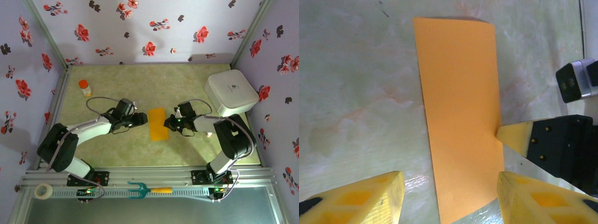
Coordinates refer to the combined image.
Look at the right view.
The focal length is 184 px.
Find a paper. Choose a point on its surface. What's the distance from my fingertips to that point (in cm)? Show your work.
Where the fingertips would meet: at (450, 169), depth ≈ 9.5 cm
Paper: at (460, 116), depth ≈ 18.9 cm
Ahead = object depth − fingertip depth = 18.9 − 9.5 = 9.4 cm
Right of the fingertips ≈ 1.1 cm
Down from the fingertips ≈ -2.5 cm
Distance = √(ahead² + right² + down²) = √(9.4² + 1.1² + (-2.5)²) = 9.8 cm
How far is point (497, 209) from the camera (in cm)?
23.6
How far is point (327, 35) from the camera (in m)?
0.12
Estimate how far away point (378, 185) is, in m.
0.07
